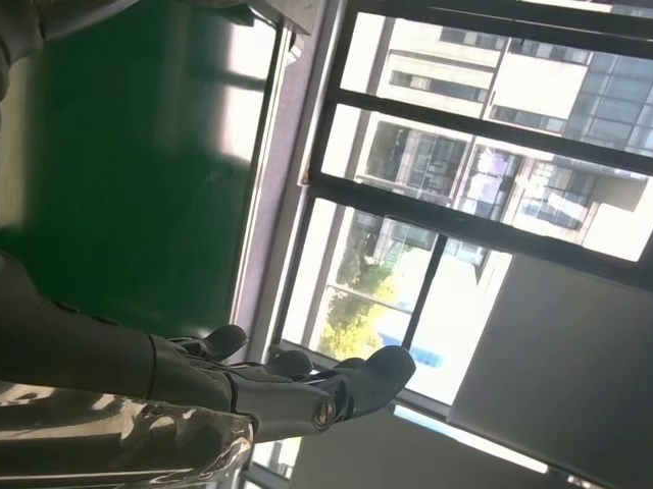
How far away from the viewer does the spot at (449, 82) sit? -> roughly 266.7 cm
